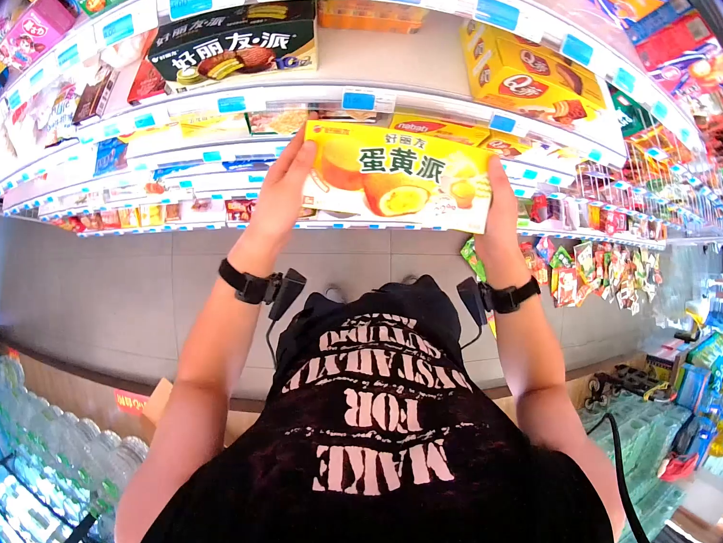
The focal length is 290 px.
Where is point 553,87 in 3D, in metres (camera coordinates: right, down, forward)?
(0.283, -0.270, 0.299)

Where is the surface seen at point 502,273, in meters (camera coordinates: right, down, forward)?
(0.187, 0.003, 0.359)

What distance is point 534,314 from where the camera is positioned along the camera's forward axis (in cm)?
34.5

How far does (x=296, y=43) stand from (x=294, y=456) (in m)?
0.47

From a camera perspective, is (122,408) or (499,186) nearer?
(499,186)

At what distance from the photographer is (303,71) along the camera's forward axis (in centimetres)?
35.9

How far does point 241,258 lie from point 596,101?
0.58 m

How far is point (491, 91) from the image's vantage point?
349mm

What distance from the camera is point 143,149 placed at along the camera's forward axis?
520 millimetres

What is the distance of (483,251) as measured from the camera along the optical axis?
0.37 metres

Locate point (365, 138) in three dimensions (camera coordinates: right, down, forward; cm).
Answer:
(0.4, -15.2, 31.2)

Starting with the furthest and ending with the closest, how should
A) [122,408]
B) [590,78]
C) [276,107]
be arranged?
[122,408], [276,107], [590,78]

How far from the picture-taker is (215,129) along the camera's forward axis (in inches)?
21.06

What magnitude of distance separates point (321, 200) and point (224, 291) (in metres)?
0.16

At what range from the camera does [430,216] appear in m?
0.34

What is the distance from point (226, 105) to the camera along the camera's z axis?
0.37 meters

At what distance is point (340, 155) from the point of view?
0.32 m

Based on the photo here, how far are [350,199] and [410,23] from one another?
34.1cm

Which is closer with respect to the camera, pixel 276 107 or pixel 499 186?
pixel 499 186

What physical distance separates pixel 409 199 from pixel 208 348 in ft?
1.00

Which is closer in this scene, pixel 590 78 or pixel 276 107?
pixel 590 78

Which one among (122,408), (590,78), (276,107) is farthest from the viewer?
(122,408)

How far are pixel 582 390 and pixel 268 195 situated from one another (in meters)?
2.40
